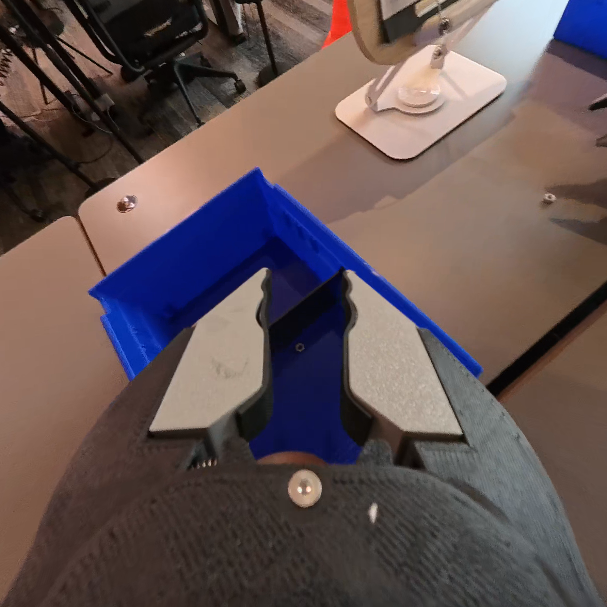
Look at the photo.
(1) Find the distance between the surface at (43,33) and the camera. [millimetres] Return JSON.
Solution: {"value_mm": 1497}
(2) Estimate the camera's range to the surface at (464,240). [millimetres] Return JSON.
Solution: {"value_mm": 334}
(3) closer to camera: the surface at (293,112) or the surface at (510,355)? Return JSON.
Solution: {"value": "surface at (510,355)"}
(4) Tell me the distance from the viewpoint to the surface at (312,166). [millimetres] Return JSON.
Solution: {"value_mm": 411}
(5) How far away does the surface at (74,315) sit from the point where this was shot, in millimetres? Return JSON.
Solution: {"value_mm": 386}
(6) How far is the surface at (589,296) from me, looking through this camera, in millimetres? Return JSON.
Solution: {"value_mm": 291}
